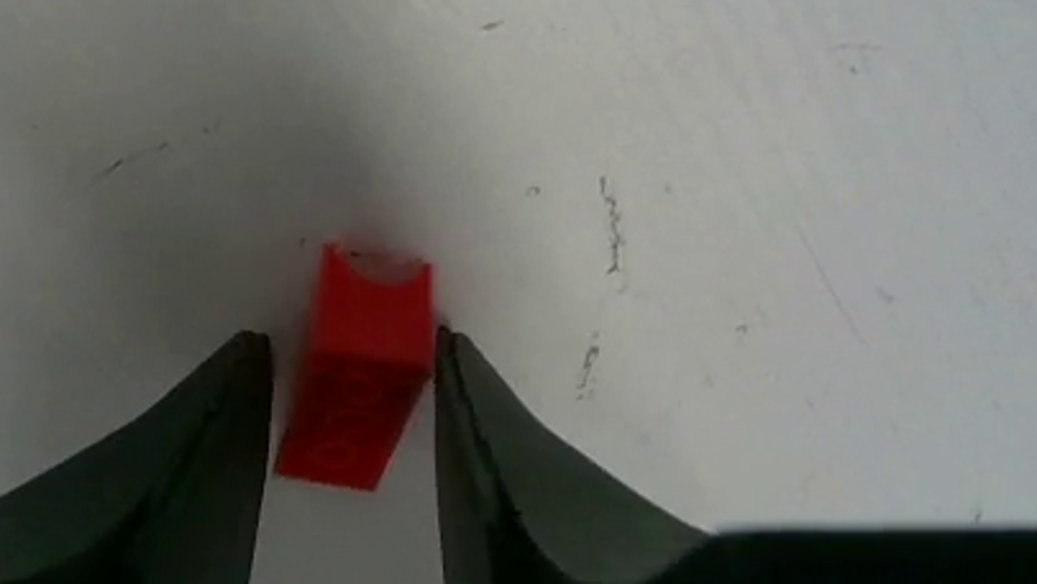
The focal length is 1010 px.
Query: Would you mind estimating how wide the small red lego is?
1. 6.2 centimeters
2. 1.7 centimeters
3. 11.7 centimeters
4. 3.2 centimeters
Result: 2
Query: What depth would a depth sensor at the camera report for the small red lego?
1. 7.9 centimeters
2. 2.5 centimeters
3. 4.4 centimeters
4. 14.1 centimeters
Result: 4
